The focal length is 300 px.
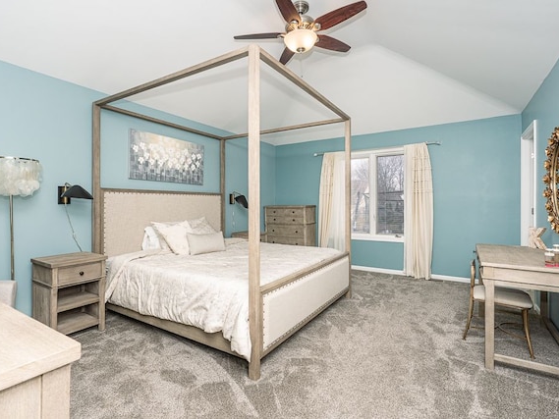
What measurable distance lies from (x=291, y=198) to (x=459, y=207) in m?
2.90

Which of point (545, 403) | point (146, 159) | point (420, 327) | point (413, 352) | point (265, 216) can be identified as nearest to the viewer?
point (545, 403)

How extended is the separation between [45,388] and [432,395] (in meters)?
2.06

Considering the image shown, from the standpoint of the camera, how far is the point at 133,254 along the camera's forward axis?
3.10m

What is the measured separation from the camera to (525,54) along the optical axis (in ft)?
9.08

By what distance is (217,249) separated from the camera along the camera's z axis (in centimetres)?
350

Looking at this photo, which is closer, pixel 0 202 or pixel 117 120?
pixel 0 202

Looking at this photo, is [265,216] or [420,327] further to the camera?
[265,216]

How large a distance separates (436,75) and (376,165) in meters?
1.65

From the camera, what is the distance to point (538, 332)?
2820 mm

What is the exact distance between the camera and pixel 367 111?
15.9 ft

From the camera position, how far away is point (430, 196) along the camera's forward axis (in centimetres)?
473

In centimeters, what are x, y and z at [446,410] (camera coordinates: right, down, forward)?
(96, 116, 175)

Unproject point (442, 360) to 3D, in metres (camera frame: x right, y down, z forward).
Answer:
(1.23, 1.14, 2.30)

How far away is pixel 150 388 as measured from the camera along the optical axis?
190 centimetres

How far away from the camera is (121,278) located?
2.86 meters

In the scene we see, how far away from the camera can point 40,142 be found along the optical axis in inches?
107

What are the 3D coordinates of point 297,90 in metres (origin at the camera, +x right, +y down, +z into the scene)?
(0.28, -1.91, 4.82)

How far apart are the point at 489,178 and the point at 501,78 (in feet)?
5.07

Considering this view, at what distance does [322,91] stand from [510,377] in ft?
13.5

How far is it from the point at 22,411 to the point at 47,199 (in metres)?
2.78

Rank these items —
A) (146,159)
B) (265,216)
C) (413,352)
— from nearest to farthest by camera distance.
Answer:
(413,352)
(146,159)
(265,216)

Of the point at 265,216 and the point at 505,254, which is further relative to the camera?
the point at 265,216
